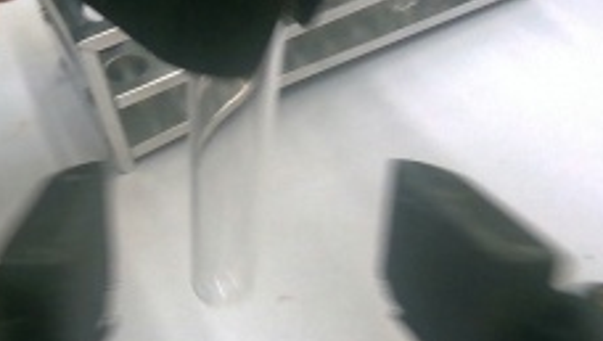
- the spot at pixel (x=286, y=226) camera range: 24 centimetres
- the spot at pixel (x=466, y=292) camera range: 8 centimetres
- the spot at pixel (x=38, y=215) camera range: 8 centimetres
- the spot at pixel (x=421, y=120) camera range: 28 centimetres
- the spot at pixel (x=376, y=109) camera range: 28 centimetres
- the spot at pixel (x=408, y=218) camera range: 10 centimetres
